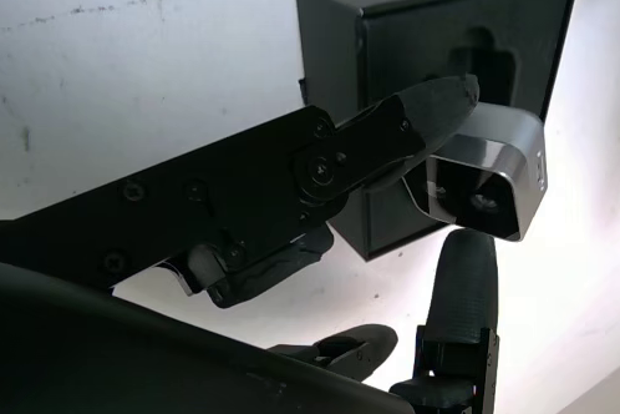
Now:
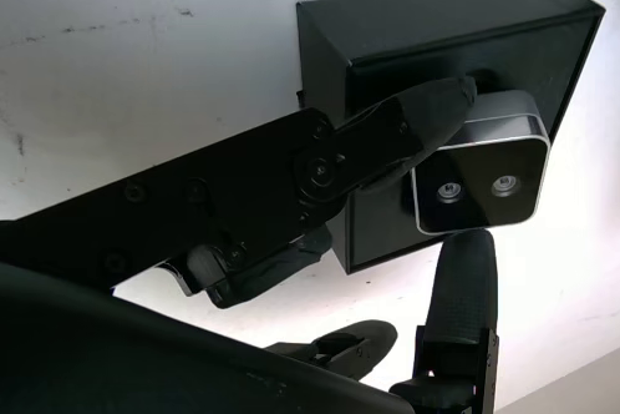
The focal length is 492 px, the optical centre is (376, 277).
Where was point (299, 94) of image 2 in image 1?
[301, 82]
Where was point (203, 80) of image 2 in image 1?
[209, 66]
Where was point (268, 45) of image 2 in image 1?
[270, 29]
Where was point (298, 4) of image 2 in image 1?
out of view
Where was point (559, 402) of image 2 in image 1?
out of view
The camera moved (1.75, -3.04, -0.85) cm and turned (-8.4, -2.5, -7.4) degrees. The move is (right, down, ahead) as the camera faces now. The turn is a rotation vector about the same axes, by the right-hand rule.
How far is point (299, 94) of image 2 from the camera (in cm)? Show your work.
In image 1: (301, 82)
Lens distortion: small
Without the rotation = (301, 82) rotated by (8.4, 2.5, 7.4) degrees = (350, -13)
Parallax in y = -13 − 94 = -107 px
Pixels from centre = -13 − 277 = -290 px
Depth = (focal length × move down − pixels from centre × move ahead) ÷ parallax = (492 × (-3.04) − (-290) × (-0.85)) ÷ (-107) = (-1495.68 − 246.5) ÷ (-107) = -1742.18 ÷ (-107) = 16.3 cm
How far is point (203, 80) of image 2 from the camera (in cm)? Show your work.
In image 1: (209, 66)
Lens distortion: small
Without the rotation = (209, 66) rotated by (8.4, 2.5, 7.4) degrees = (255, -43)
Parallax in y = -43 − 80 = -123 px
Pixels from centre = -43 − 277 = -320 px
Depth = (focal length × move down − pixels from centre × move ahead) ÷ parallax = (492 × (-3.04) − (-320) × (-0.85)) ÷ (-123) = (-1495.68 − 272) ÷ (-123) = -1767.68 ÷ (-123) = 14.4 cm
